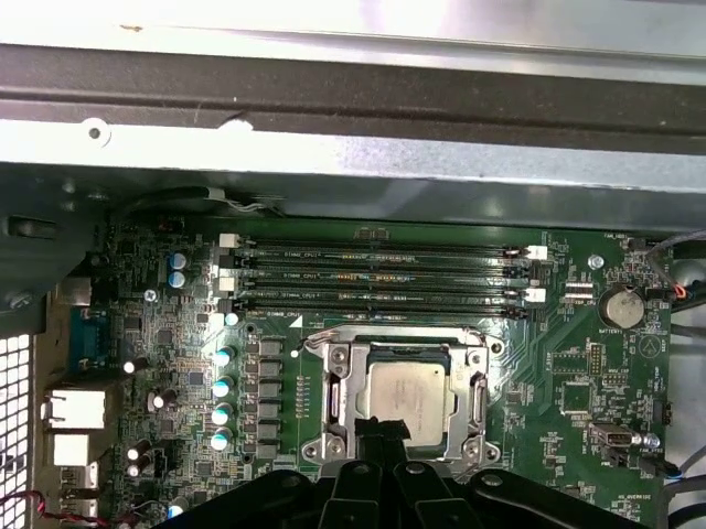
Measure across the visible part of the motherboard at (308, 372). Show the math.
Physical size ≈ 30.4 cm
Edge pixels: (73, 370), (666, 376)
Size in pixels = sqrt((666 - 73)^2 + (376 - 370)^2) = 593 px
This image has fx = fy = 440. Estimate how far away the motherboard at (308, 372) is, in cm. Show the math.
Distance = focal length * physical size / size in pixels = 440 * 30.4 / 593 = 22.6 cm
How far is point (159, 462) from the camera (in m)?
0.21
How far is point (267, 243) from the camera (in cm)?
21.7
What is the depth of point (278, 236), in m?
0.22
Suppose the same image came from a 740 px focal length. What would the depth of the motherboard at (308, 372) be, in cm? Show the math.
Distance = focal length * physical size / size in pixels = 740 * 30.4 / 593 = 37.9 cm
